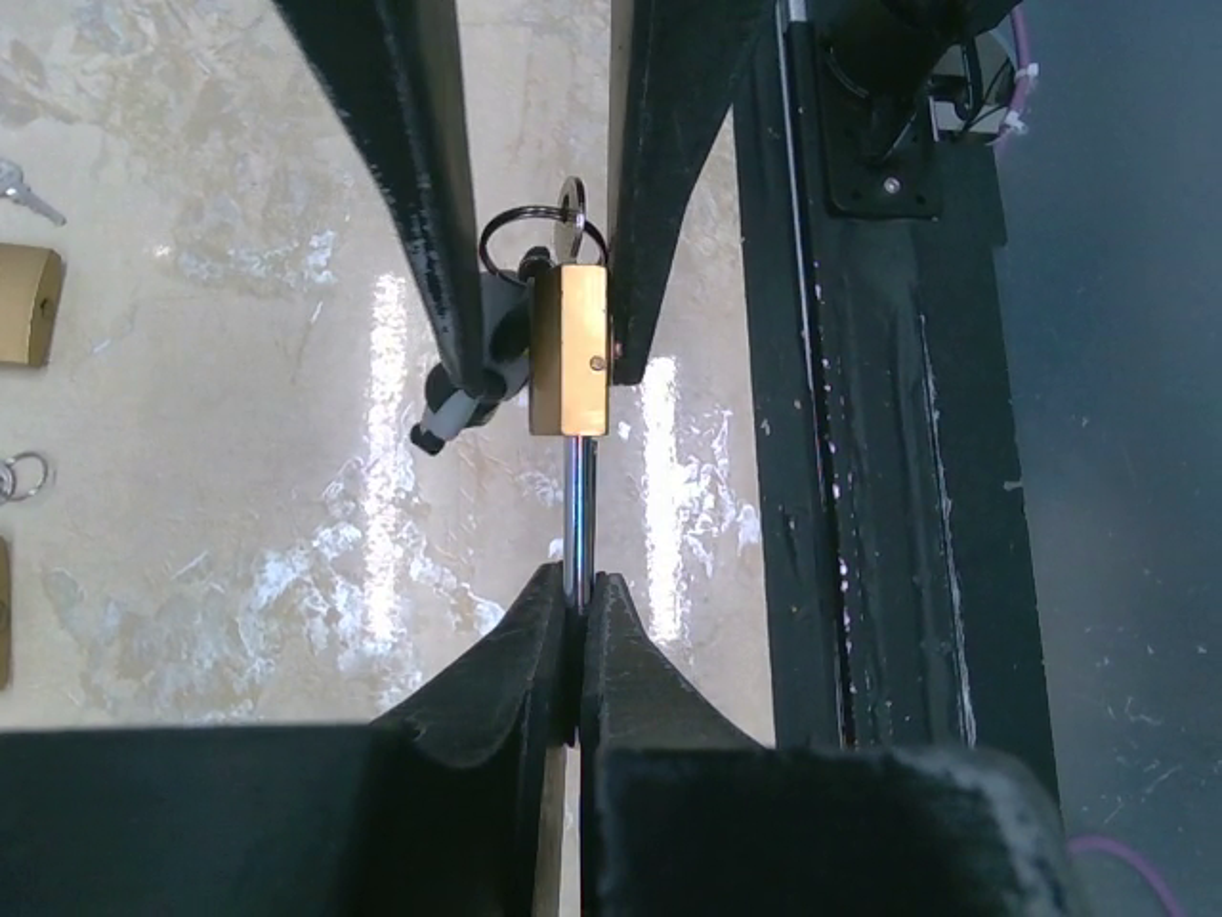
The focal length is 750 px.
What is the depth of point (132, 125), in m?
0.373
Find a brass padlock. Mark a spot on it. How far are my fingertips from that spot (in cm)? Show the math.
Where the fingertips would meet: at (581, 588), depth ≈ 14.8 cm
Brass padlock: at (31, 272), depth ≈ 33.8 cm
Forward = object depth − fingertip depth = 33.8 − 14.8 = 19.0 cm
Right of the fingertips ≈ -26.4 cm
Down from the fingertips ≈ -11.3 cm
Distance = √(forward² + right² + down²) = √(19.0² + (-26.4)² + (-11.3)²) = 34.4 cm
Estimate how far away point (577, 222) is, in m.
0.126
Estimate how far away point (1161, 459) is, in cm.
43.1
